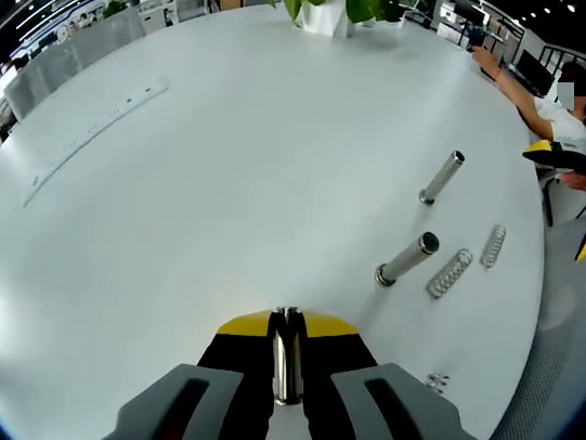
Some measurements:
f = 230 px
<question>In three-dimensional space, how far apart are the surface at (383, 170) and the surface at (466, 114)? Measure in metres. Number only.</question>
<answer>0.289</answer>
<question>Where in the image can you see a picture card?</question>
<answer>not in frame</answer>
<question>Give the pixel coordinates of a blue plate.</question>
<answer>not in the image</answer>
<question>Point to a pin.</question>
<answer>(287, 363)</answer>
